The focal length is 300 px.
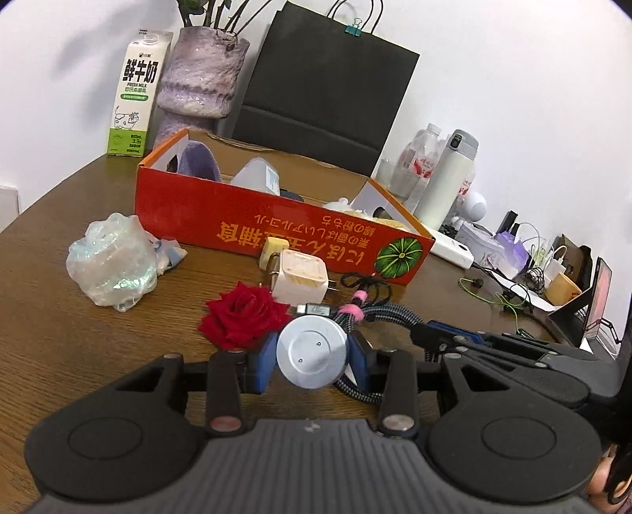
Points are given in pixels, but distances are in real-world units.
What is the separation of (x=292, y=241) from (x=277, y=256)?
0.119ft

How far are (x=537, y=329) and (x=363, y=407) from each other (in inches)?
17.11

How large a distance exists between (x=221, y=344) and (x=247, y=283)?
82 millimetres

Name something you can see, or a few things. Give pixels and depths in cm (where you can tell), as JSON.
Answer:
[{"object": "cream plug adapter", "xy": [301, 277], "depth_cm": 24.1}, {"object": "milk carton", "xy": [136, 106], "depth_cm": 38.2}, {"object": "red cardboard box", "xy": [277, 229], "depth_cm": 28.1}, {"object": "red rose", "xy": [245, 316], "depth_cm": 19.3}, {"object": "crumpled clear plastic bag", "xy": [112, 263]}, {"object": "black paper bag", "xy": [328, 74], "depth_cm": 41.7}]

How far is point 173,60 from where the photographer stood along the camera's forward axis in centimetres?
34.9

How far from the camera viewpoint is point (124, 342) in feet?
0.525

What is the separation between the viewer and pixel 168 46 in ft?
1.143

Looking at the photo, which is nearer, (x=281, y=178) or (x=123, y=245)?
(x=123, y=245)

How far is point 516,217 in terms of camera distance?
2.496 feet

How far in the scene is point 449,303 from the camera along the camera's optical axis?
1.216 feet

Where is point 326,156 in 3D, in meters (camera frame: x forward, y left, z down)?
(0.488, -0.022, -0.187)

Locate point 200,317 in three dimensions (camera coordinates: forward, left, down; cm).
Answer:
(20.7, 8.5, 3.9)

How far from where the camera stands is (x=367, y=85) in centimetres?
43.1

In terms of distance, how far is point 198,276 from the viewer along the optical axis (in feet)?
0.803

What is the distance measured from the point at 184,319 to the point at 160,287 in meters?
0.040

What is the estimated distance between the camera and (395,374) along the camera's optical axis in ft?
0.273

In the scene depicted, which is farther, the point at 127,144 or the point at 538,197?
the point at 538,197

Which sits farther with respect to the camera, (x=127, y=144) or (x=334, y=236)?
(x=127, y=144)
